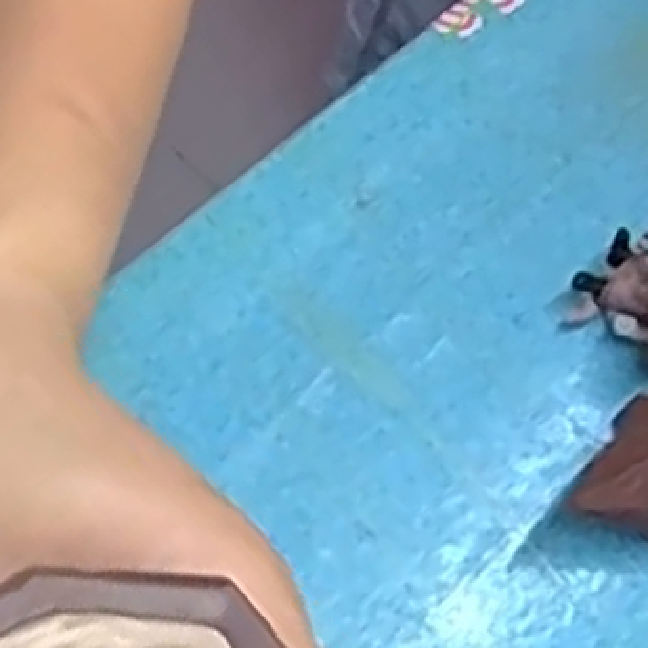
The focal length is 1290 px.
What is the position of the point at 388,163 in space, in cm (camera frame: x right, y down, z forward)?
(3.3, -8.3, 66.2)

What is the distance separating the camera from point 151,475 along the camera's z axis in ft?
0.615

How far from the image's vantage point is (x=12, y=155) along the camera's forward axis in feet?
0.805

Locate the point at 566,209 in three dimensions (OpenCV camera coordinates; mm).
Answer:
(121, -58, 659)

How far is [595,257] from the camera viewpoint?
64.4cm

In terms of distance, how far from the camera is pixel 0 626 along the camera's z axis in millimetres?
154

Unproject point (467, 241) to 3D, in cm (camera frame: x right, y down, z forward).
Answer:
(7.1, -4.2, 65.1)

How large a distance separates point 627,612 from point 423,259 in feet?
0.603

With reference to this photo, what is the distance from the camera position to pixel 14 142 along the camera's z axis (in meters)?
0.247

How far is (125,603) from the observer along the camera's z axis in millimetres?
162

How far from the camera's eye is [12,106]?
25.5 centimetres

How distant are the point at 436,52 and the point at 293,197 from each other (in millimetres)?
122

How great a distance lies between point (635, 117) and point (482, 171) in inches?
3.59

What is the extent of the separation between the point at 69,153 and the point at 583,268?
42.4cm

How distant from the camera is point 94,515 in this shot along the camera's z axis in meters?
0.179

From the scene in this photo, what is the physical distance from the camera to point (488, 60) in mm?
701

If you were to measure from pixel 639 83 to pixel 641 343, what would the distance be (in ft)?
0.535
